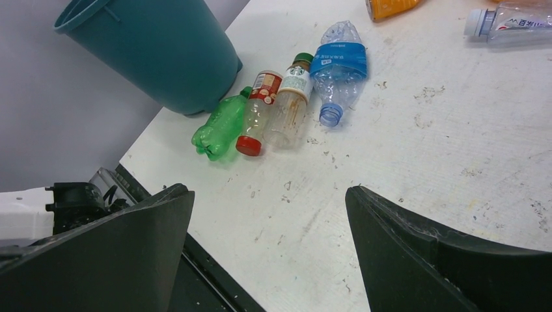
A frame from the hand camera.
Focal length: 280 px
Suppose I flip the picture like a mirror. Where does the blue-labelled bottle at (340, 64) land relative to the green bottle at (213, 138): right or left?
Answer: Left
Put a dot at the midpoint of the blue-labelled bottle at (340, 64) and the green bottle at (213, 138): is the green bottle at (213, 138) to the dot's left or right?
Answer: Left
